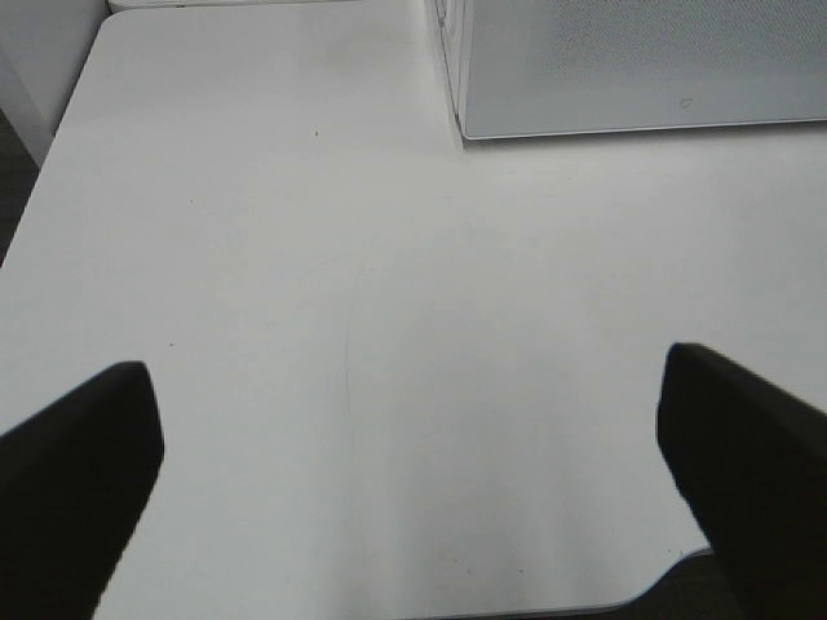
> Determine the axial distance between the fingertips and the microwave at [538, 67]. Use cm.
39.8
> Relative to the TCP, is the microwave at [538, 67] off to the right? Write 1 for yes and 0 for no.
1
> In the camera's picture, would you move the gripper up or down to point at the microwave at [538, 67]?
up
